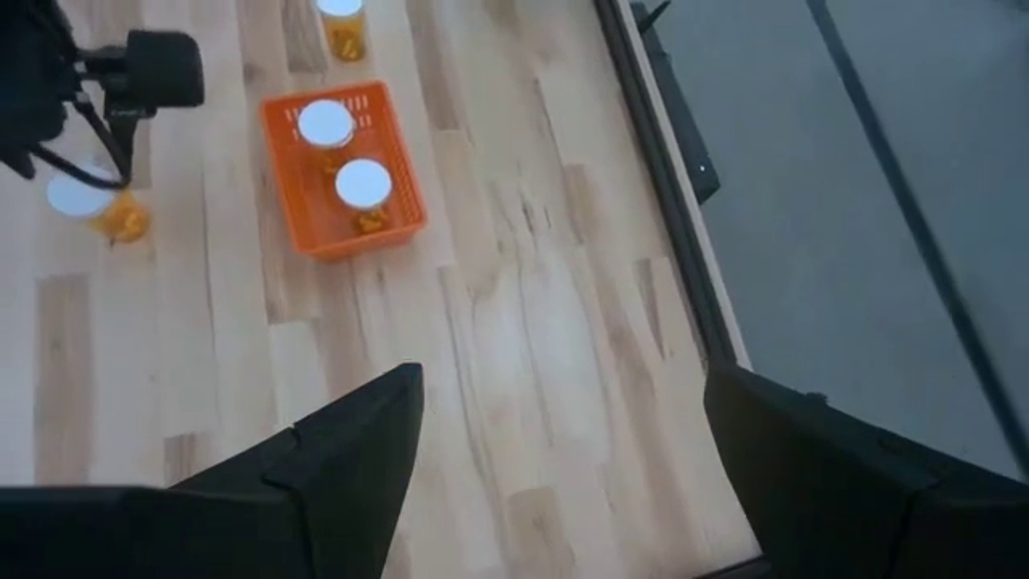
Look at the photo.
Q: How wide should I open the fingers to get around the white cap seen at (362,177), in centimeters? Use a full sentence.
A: The real width of the white cap seen at (362,177) is roughly 4.5 cm.
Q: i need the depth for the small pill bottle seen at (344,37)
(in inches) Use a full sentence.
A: From the viewpoint of this photo, the small pill bottle seen at (344,37) is 20.4 in away.
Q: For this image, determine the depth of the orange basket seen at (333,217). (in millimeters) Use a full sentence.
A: The range from the camera to the orange basket seen at (333,217) is 494 mm.
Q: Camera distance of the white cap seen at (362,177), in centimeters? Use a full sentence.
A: From where the picture was taken, the white cap seen at (362,177) is about 43.8 cm away.
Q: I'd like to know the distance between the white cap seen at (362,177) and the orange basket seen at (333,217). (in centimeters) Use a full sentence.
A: A string stretched from the white cap seen at (362,177) to the orange basket seen at (333,217) would measure 7.5 cm.
